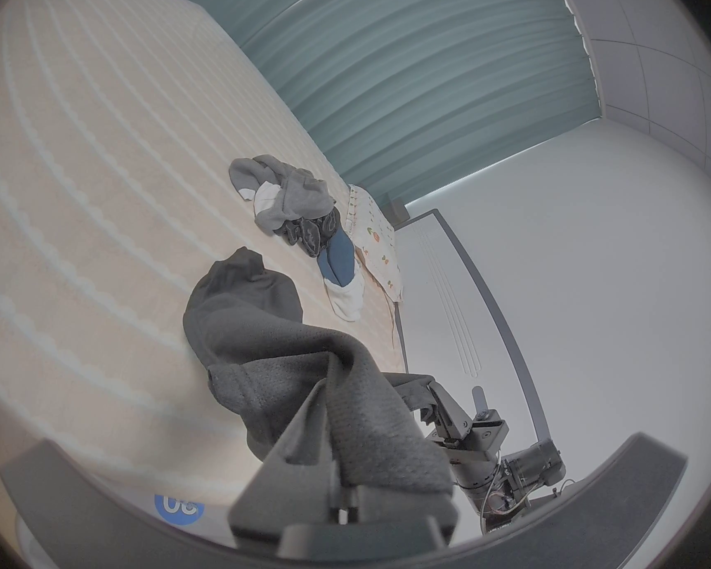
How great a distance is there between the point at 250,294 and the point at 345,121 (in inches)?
58.48

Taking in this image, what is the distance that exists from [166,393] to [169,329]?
0.074m

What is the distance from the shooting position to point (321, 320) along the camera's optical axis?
499 mm

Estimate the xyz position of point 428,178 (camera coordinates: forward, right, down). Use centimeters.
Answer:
(157.8, 60.1, -85.6)

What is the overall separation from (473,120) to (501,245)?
3.382ft

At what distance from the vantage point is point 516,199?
106.6cm

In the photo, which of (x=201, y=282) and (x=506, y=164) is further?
(x=506, y=164)

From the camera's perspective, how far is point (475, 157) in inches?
55.53

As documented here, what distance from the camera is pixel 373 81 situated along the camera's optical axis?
1040mm

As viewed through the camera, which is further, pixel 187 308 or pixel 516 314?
pixel 516 314

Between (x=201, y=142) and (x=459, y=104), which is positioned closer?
(x=201, y=142)

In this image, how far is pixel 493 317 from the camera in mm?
767

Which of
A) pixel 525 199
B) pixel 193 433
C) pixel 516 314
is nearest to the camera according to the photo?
pixel 193 433

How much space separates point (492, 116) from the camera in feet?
3.775

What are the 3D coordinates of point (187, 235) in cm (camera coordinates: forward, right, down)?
(25.8, -25.0, -7.1)

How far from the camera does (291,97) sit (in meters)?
1.085

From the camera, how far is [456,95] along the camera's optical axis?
1072 millimetres

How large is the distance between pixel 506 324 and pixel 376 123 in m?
1.443

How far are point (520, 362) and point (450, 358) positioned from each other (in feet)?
0.841

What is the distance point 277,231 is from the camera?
1.491 ft

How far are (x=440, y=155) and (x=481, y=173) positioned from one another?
365mm

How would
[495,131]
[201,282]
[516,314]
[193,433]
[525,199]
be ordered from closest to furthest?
[193,433] < [201,282] < [516,314] < [525,199] < [495,131]

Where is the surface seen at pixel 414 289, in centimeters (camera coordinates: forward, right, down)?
(106.8, 29.6, 2.4)
